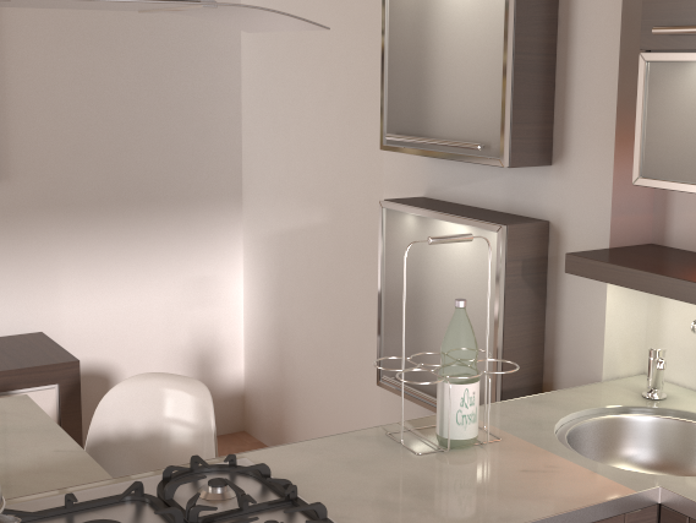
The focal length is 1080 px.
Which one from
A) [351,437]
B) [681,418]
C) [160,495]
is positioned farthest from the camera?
[681,418]

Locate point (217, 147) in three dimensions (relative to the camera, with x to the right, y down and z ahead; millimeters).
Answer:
(-581, -505, 4810)

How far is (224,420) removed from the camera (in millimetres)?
5055

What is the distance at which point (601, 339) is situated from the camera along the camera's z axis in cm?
282

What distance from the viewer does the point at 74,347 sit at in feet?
15.1

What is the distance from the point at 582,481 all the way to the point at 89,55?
9.96 feet

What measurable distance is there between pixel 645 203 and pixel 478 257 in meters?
0.46

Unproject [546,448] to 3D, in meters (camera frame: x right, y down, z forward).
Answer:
(0.43, 0.40, 2.34)

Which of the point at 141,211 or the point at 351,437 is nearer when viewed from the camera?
the point at 351,437

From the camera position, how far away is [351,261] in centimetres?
415

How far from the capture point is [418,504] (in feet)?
6.70

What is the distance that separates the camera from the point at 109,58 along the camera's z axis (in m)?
4.49

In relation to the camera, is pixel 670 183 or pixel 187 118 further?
pixel 187 118

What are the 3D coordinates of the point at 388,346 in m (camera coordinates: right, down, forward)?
(0.13, 0.26, 3.40)

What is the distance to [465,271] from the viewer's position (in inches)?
119

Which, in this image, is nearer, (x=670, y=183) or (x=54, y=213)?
(x=670, y=183)

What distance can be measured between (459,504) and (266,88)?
2897 mm

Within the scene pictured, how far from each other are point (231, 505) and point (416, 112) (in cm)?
151

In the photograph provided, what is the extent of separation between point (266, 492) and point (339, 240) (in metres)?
2.21

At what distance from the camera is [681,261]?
259 cm

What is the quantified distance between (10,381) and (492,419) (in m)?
2.12

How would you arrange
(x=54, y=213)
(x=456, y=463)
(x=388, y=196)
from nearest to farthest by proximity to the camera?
(x=456, y=463)
(x=388, y=196)
(x=54, y=213)

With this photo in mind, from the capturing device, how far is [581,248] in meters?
2.85
